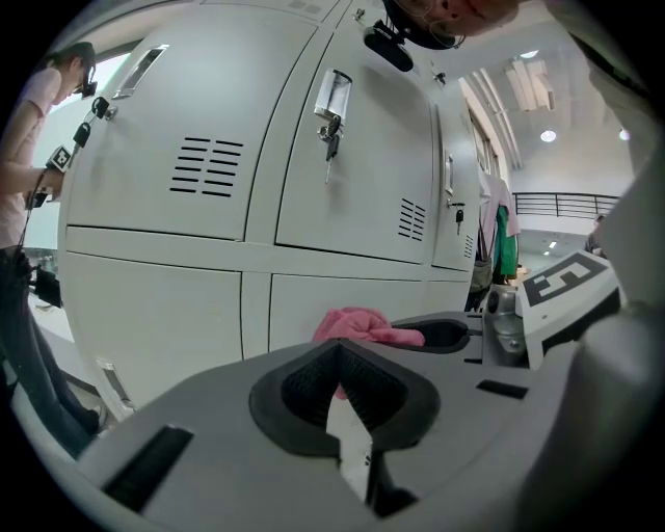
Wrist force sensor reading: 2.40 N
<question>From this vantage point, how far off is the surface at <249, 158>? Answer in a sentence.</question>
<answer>From the viewpoint of this photo, the surface at <249, 158> is 13.1 cm away.</answer>
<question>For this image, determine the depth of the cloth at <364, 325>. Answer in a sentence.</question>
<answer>From where the picture was taken, the cloth at <364, 325> is about 13.8 cm away.</answer>
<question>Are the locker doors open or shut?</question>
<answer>Shut</answer>
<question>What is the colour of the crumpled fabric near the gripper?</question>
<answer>The crumpled fabric is pink.</answer>
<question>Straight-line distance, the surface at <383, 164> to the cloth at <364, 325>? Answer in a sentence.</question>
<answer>A straight line from the surface at <383, 164> to the cloth at <364, 325> would be 21.8 cm long.</answer>
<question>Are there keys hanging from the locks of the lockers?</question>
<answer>Yes, there are</answer>
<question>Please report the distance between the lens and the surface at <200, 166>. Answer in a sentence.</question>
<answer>The distance between the lens and the surface at <200, 166> is 11.1 cm.</answer>
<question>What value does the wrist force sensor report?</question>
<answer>The wrist force sensor reports 2.40 N.</answer>
